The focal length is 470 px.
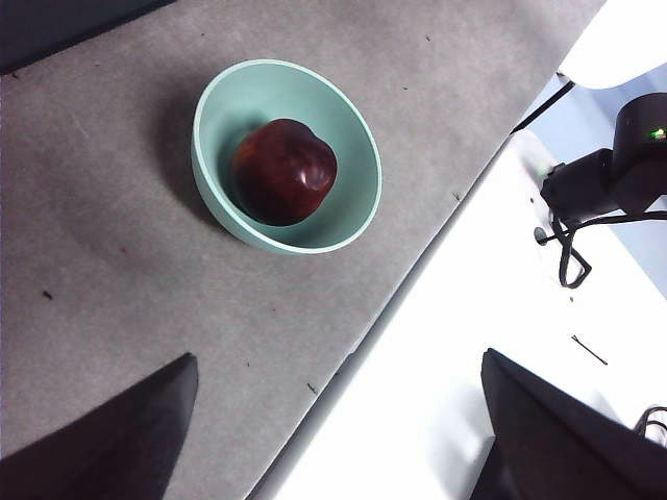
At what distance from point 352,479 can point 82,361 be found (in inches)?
6.83

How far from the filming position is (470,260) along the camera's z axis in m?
0.41

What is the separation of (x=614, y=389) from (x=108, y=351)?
45.6 cm

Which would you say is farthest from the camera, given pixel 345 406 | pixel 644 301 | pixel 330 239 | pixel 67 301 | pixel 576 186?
pixel 644 301

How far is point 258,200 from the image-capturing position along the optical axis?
28.0 cm

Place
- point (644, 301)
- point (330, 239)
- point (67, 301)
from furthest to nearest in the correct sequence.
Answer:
point (644, 301) > point (330, 239) > point (67, 301)

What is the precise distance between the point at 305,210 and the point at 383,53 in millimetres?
205

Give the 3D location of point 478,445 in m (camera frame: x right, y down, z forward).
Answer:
(0.104, 0.147, 0.359)

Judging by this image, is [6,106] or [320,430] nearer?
[6,106]

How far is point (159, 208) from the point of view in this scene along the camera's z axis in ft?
0.92

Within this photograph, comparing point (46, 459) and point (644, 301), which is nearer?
point (46, 459)

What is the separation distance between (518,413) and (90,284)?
0.23 m

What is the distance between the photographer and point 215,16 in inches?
13.19

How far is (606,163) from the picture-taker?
1.407 feet

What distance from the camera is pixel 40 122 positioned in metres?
0.26

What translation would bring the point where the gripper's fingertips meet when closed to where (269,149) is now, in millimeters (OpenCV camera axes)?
(-42, -87, 146)

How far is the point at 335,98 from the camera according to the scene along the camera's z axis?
1.017 feet

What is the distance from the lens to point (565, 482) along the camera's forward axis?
0.08m

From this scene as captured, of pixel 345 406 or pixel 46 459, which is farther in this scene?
pixel 345 406

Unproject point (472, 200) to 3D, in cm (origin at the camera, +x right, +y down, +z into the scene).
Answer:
(11.9, -4.5, 42.9)

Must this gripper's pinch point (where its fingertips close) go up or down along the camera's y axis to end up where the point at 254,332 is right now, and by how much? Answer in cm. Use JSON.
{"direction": "down", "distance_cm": 2.1}

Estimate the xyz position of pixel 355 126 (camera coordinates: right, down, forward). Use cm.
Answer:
(1.0, -8.3, 31.5)

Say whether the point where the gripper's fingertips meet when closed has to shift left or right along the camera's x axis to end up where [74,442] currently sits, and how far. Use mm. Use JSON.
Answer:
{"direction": "left", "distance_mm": 46}

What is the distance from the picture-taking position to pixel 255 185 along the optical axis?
0.28 meters

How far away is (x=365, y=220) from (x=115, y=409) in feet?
0.70

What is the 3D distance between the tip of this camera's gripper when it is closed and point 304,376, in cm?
18.8

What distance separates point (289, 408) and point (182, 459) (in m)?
0.07
